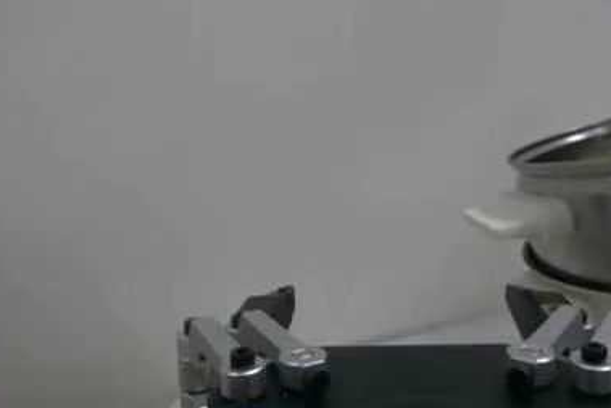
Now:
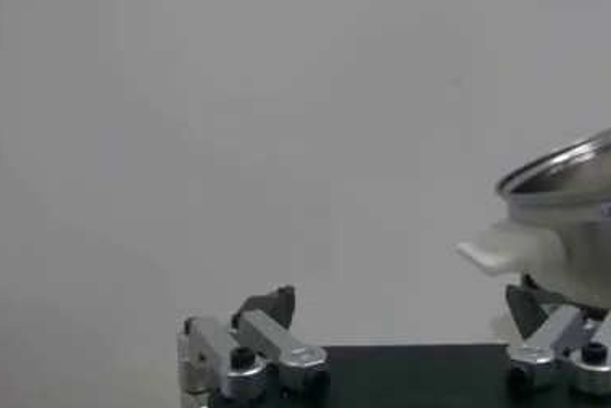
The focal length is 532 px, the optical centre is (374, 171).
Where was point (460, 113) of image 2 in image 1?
[475, 88]
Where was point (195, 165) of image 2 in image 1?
[208, 115]
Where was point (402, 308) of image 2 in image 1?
[399, 275]
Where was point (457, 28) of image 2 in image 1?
[481, 1]
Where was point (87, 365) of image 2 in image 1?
[87, 301]
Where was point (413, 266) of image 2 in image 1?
[414, 235]
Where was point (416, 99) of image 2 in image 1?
[433, 69]
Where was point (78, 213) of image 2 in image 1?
[88, 152]
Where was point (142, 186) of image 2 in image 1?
[154, 130]
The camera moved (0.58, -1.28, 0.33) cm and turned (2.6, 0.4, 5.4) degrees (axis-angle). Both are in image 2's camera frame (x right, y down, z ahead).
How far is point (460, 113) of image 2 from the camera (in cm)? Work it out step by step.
Match in image 1: (475, 88)
Lens distortion: small
Corrected for the turn = (475, 88) rotated by (-2.6, -0.4, -5.4) degrees = (463, 104)
Disparity in y = 104 - 113 = -9 px, too small to triangulate
Depth by eye ≈ 65.8 cm
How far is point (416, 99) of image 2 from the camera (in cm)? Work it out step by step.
Match in image 1: (433, 69)
Lens distortion: small
Corrected for the turn = (433, 69) rotated by (-2.6, -0.4, -5.4) degrees = (420, 89)
Disparity in y = 89 - 99 = -10 px
Pixels from centre = 89 - 171 = -82 px
Depth = (focal length · move down - pixels from centre · move ahead) / disparity = (532 · (-1.28) - (-82) · 0.33) / (-10) = (-680.96 - (-27.06)) / (-10) = -653.9 / (-10) = 65.4 cm
